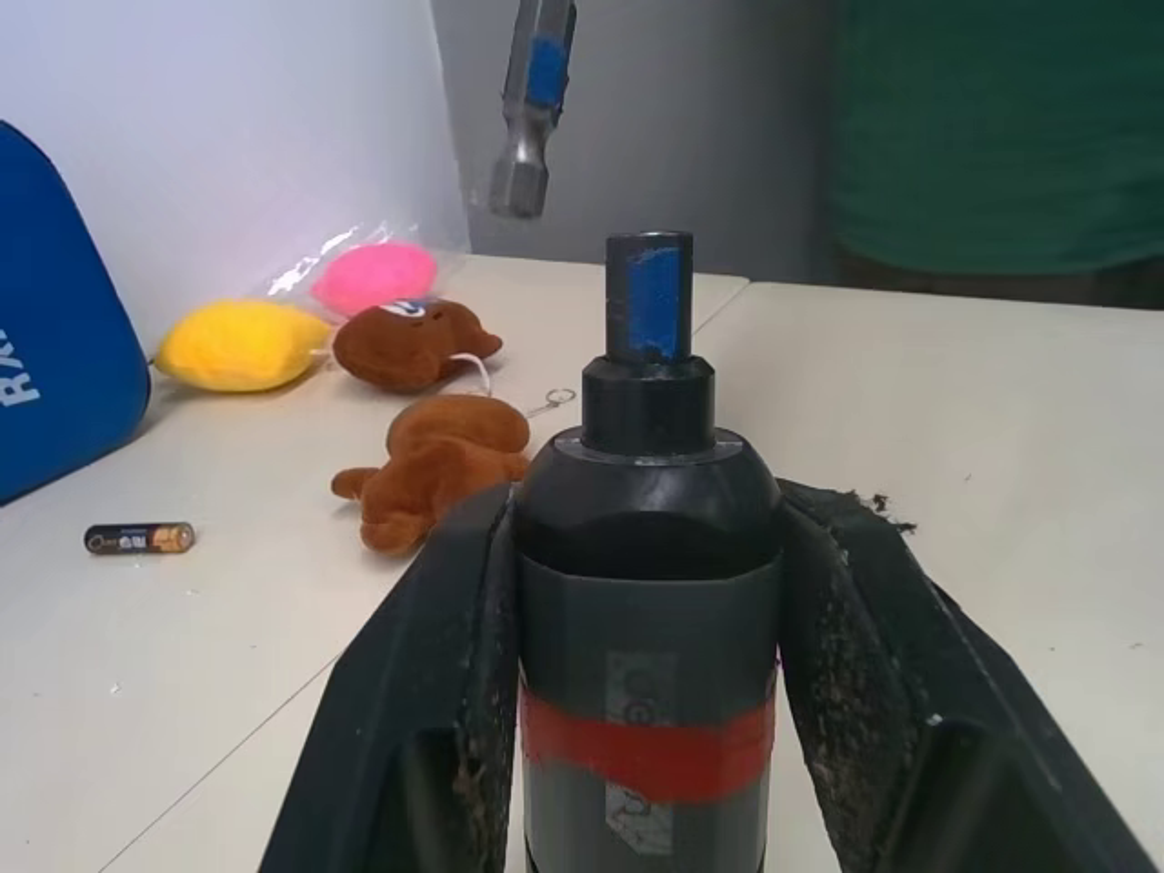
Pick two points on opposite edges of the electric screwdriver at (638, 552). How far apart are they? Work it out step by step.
True size ≈ 3.1 cm
Edges: (517, 552), (779, 552)
Size in pixels = 779 − 517 = 262 px
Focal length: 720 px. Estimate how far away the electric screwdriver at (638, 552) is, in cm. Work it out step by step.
Depth = focal length × true size ÷ size in pixels = 720 × 3.1 ÷ 262 = 8.5 cm
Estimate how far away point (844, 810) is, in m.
0.07
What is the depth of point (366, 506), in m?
0.32
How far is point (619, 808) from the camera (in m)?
0.09
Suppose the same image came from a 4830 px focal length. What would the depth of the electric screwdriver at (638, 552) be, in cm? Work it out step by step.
Depth = focal length × true size ÷ size in pixels = 4830 × 3.1 ÷ 262 = 57.1 cm
